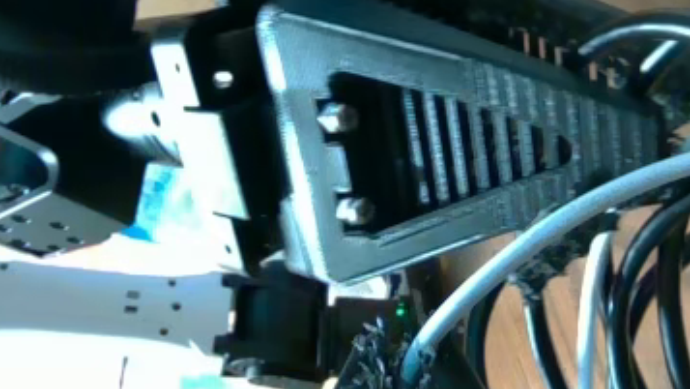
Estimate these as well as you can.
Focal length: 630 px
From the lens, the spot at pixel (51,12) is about 18 centimeters away.
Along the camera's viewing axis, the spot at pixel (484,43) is 12 centimeters out.
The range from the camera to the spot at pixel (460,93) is 12 centimeters.
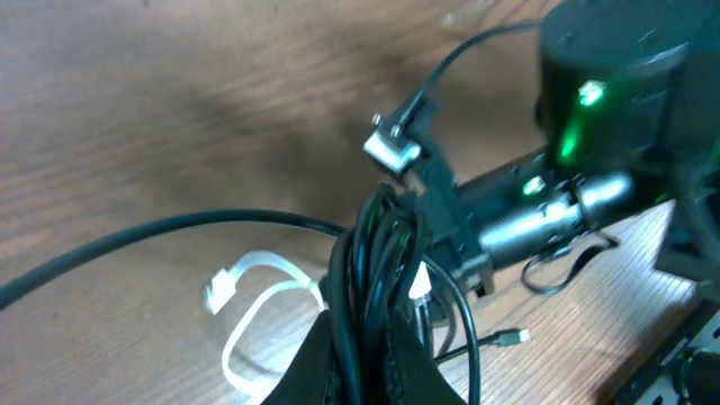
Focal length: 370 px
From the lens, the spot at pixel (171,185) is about 31 centimeters away.
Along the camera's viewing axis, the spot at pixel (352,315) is 8 centimeters out.
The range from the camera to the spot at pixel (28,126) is 29 centimeters.
